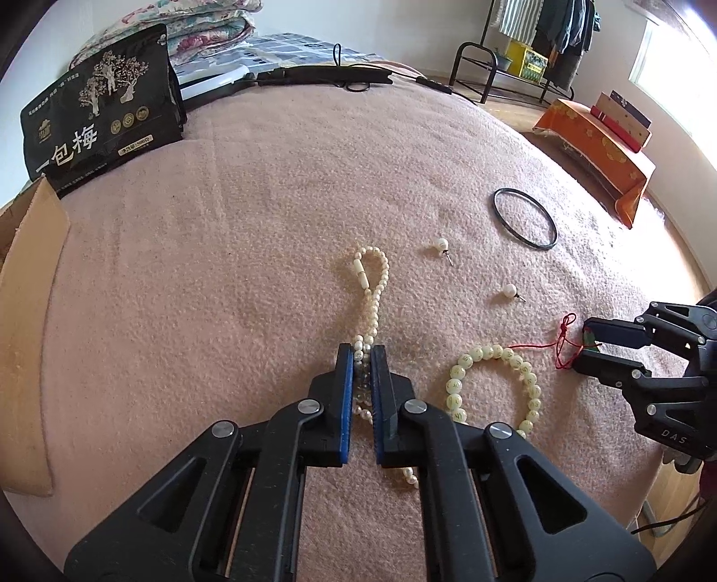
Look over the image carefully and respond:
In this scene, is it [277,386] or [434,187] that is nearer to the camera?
[277,386]

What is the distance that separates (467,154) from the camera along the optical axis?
0.248 meters

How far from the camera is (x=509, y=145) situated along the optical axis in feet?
0.943

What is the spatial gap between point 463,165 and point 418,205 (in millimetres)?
89

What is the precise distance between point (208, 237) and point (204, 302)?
1.93 inches

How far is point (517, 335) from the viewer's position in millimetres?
144

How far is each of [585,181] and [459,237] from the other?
1.480m

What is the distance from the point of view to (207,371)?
114mm

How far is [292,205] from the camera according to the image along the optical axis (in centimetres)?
18.0

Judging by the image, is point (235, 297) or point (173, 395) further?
point (235, 297)

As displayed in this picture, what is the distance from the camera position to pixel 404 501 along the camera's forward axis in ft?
0.305

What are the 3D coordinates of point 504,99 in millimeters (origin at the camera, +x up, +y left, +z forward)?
(1425, -1130, 1574)

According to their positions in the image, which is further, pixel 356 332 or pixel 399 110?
pixel 399 110

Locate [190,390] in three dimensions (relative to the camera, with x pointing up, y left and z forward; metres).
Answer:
(-0.052, 0.081, 0.108)

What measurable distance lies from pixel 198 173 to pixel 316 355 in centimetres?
18.7

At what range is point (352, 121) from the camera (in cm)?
26.3

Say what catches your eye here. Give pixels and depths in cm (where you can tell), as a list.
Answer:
- pearl necklace (371, 291)
- cardboard box (32, 286)
- pink blanket (268, 201): 18.1 cm

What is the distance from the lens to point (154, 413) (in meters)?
0.097
